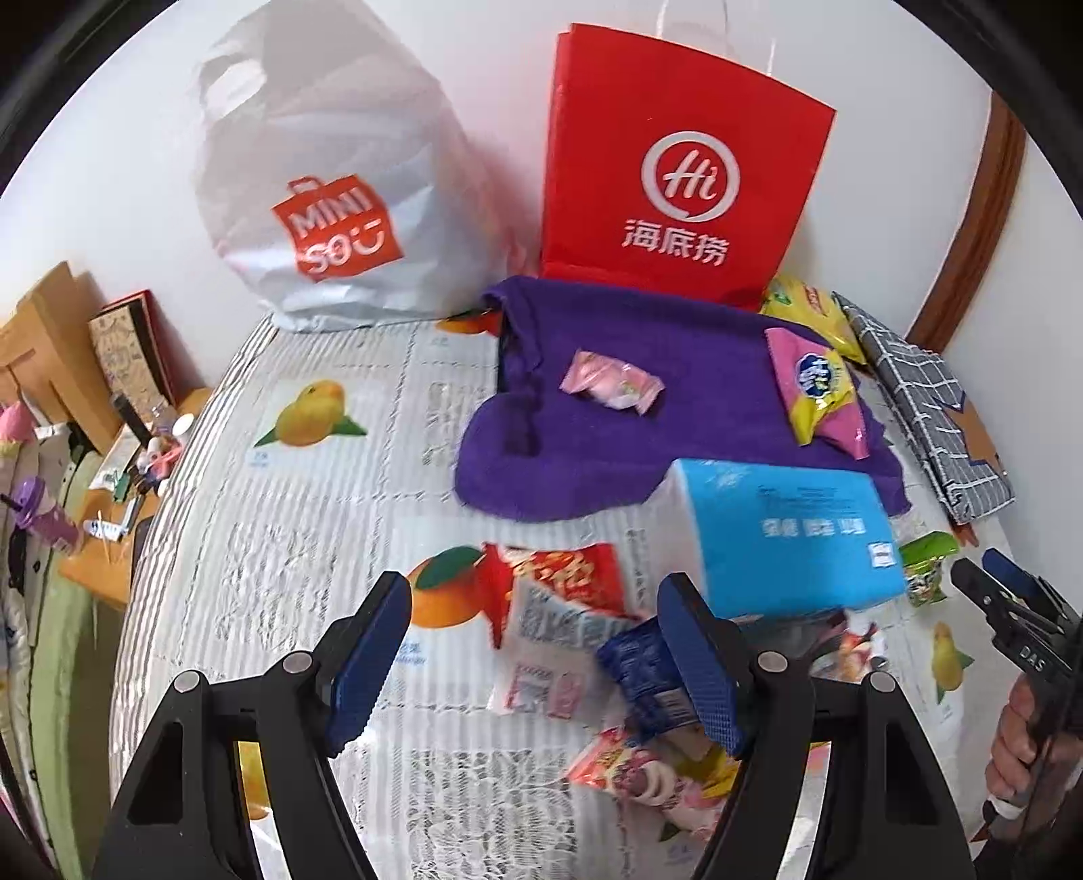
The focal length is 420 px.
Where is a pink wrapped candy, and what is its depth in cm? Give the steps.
Location: (613, 380)
Edges: (569, 367), (656, 399)
Apparent size = sqrt((656 - 569)**2 + (399 - 367)**2) = 93 px
True size ~ 6.5 cm
Depth = focal length * true size / apparent size = 420 * 6.5 / 93 = 29.4 cm
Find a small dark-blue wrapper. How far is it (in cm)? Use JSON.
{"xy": [637, 667], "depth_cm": 15.7}
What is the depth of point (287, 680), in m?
0.063
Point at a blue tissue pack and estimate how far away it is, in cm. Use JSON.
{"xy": [779, 535], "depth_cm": 17.7}
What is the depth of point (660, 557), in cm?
21.6
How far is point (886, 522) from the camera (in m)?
0.189
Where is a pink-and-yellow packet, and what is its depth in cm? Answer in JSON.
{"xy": [816, 390], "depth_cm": 27.4}
